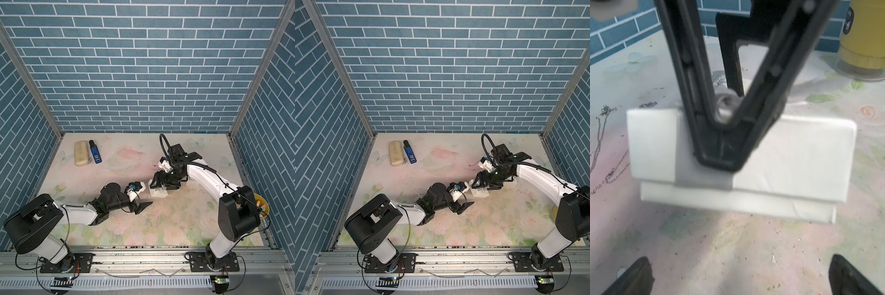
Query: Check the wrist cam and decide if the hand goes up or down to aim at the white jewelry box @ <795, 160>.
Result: The answer is up.
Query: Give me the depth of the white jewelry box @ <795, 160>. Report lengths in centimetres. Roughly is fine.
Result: It's about 7 centimeters away.
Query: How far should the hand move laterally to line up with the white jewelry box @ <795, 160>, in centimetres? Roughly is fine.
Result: That's 2 centimeters to the right.
